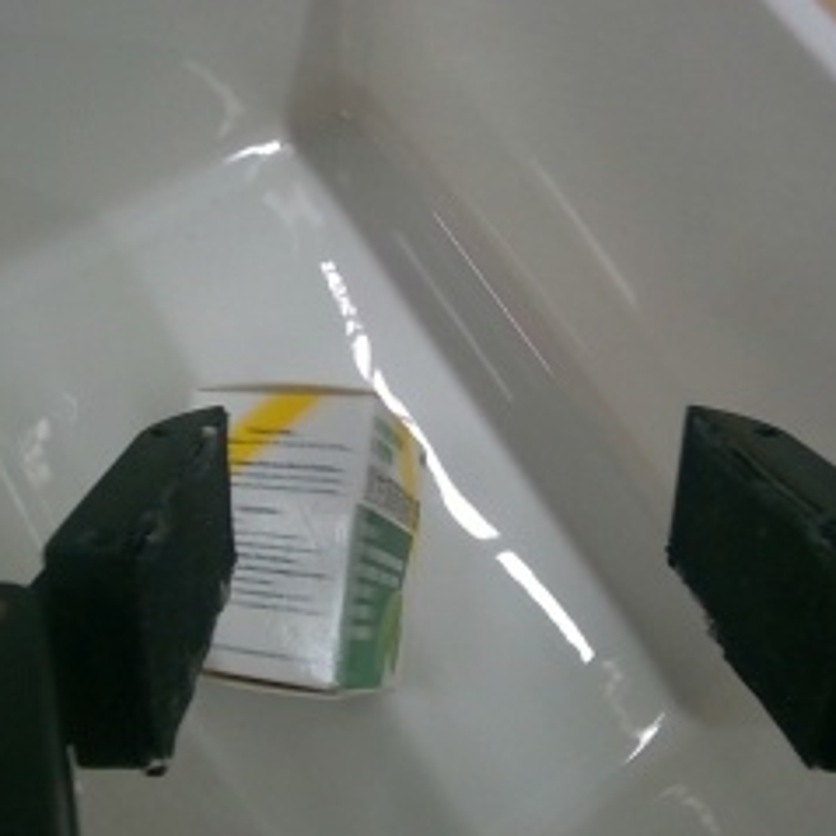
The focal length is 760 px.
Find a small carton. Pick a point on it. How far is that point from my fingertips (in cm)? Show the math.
Where the fingertips would meet: at (447, 460), depth ≈ 11.2 cm
Small carton: at (323, 536), depth ≈ 17.5 cm
Ahead = object depth - fingertip depth = 17.5 - 11.2 = 6.3 cm
Right of the fingertips ≈ -2.3 cm
Down from the fingertips ≈ 2.1 cm
Distance = sqrt(ahead^2 + right^2 + down^2) = sqrt(6.3^2 + (-2.3)^2 + 2.1^2) = 7.0 cm
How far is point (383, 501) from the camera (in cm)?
18.9
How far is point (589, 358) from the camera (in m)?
0.223
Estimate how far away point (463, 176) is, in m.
0.229
